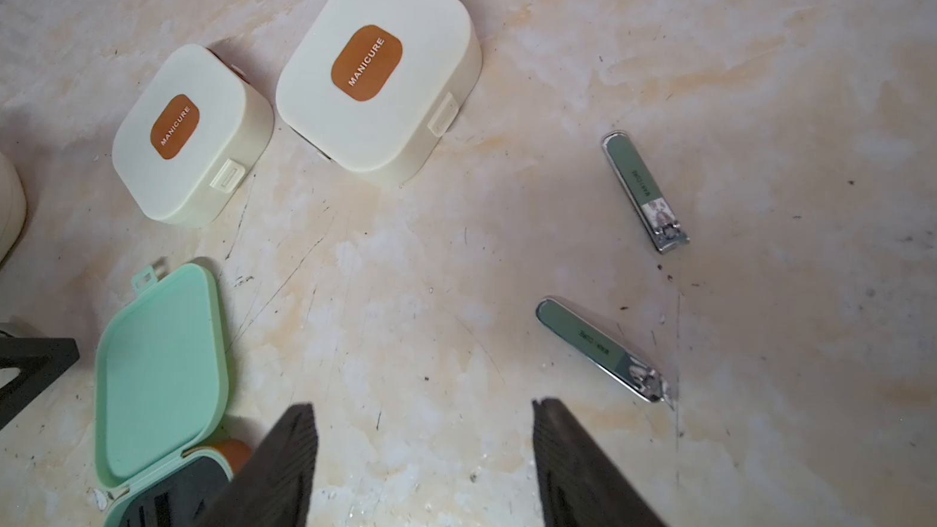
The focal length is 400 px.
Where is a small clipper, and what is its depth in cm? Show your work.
Position in the image: (627, 164)
Endpoints: (609, 134), (674, 247)
Span in pixels = √((674 - 609)² + (247 - 134)²) = 130 px
Actual span ≈ 5.8 cm
Depth = focal length × actual span / span in pixels = 400 × 5.8 / 130 = 17.8 cm
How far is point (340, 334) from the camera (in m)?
0.231
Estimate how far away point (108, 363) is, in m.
0.289
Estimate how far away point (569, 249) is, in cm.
19.7
